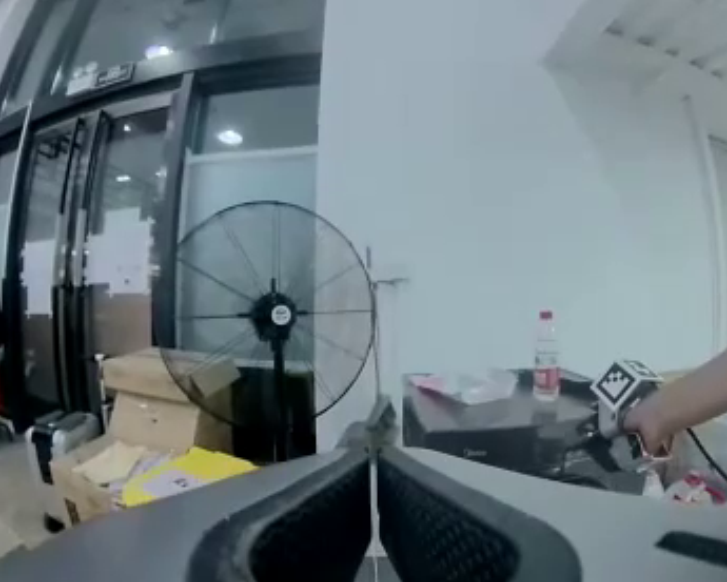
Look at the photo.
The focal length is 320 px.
nearer of the spot at (378, 60) and the standing fan located at (268, 317) - The standing fan located at (268, 317).
the spot at (146, 395) z distance from camera - 3.9ft.
distance the spot at (378, 60) to the standing fan located at (268, 317) - 4.3ft.
the spot at (194, 100) depth value - 5.7ft.
the spot at (321, 154) depth estimate - 4.5ft.
the spot at (622, 251) distance to camera - 4.3ft.
the spot at (205, 66) depth value - 5.3ft.
camera-to-spot at (605, 98) distance - 4.3ft.
